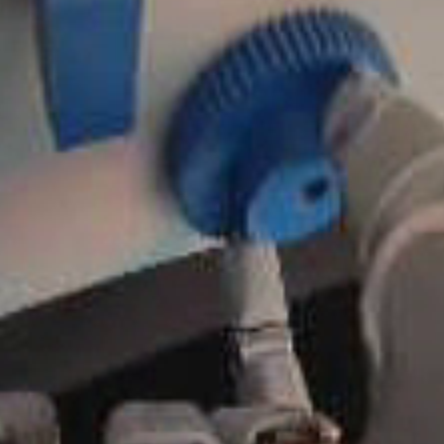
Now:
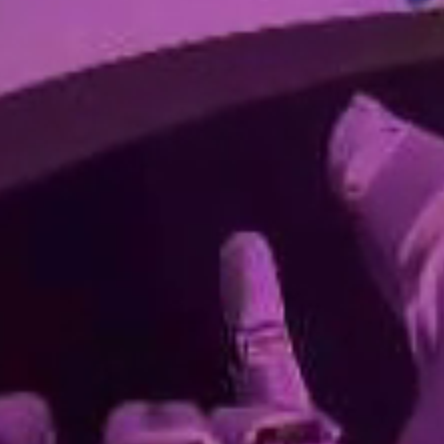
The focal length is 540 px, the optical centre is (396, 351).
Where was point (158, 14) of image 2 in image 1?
hidden
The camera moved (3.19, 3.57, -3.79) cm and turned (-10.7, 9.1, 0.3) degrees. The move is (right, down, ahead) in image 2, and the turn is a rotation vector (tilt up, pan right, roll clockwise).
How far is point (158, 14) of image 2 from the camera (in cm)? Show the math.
Match in image 1: hidden, so can't triangulate
Depth ≈ 18.3 cm
